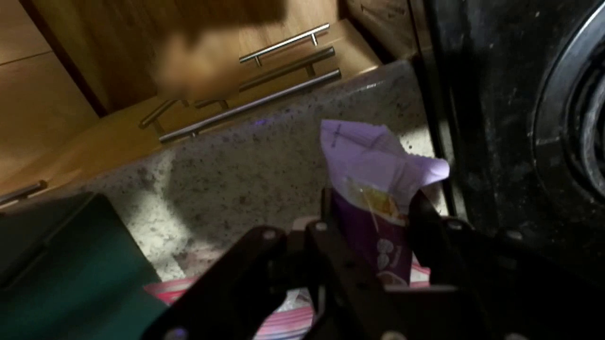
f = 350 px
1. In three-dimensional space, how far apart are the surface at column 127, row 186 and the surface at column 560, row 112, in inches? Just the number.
12.9
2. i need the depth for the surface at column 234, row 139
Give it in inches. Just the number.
11.0
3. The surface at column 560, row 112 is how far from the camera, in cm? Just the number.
21.6
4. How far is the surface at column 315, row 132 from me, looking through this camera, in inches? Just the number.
10.7
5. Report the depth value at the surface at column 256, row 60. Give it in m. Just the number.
0.761
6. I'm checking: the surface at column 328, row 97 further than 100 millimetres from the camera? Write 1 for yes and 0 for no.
1
